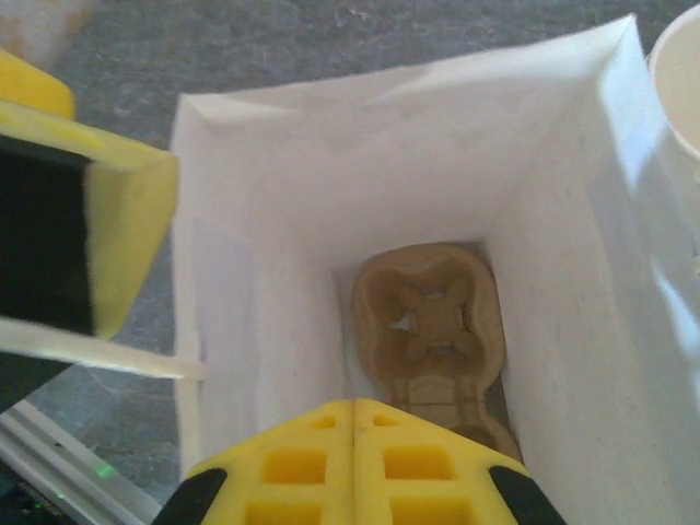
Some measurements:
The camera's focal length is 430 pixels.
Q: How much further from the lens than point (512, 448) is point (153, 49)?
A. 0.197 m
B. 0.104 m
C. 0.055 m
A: A
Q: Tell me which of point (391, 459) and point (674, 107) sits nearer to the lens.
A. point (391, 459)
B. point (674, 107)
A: A
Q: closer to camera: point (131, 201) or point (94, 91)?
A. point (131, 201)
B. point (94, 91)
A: A
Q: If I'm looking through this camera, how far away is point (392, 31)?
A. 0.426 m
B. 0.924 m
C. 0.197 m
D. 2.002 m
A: A
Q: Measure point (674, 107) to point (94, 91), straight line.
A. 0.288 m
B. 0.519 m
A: B
